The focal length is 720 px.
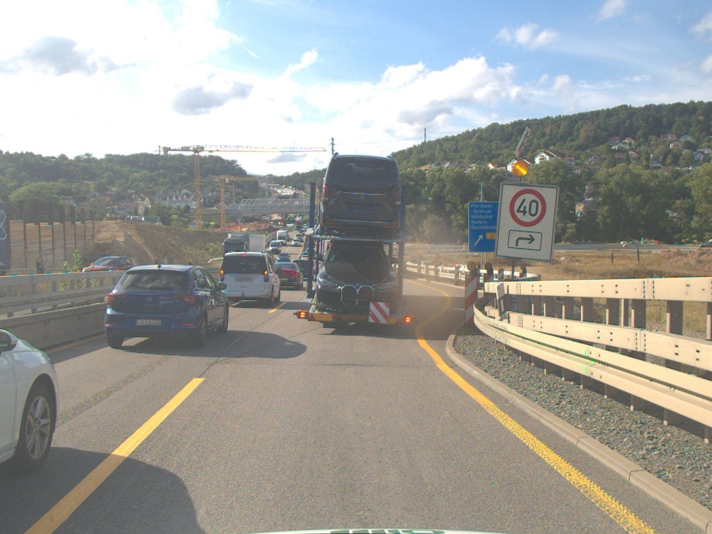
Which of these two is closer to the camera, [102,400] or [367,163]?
[102,400]

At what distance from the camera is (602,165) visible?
1564cm

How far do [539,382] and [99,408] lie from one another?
5332mm

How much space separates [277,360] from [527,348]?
4.24 metres

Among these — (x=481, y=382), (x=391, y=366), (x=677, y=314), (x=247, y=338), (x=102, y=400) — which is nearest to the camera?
(x=677, y=314)

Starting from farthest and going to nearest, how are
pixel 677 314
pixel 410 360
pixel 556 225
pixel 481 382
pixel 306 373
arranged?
1. pixel 556 225
2. pixel 410 360
3. pixel 306 373
4. pixel 481 382
5. pixel 677 314

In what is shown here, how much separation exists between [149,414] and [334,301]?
832cm

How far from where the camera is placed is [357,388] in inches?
355

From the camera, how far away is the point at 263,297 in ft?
78.3

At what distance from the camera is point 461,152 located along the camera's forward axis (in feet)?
53.0

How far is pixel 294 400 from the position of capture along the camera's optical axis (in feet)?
26.9

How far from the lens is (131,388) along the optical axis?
8923mm

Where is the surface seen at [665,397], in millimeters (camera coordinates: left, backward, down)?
(-2468, -5763, 995)

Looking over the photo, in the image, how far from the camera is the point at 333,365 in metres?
11.2

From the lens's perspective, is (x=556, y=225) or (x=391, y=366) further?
(x=556, y=225)

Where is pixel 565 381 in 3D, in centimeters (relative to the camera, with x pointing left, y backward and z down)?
(-268, -919, 139)

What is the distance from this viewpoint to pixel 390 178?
1583 centimetres

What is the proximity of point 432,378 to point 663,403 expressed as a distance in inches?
176

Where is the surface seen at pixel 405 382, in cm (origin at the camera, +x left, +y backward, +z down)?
(-65, -955, 146)

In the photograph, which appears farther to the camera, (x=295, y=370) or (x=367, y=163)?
(x=367, y=163)

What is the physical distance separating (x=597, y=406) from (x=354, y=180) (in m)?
9.32

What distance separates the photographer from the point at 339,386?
9048 millimetres

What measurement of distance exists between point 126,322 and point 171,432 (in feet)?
19.7
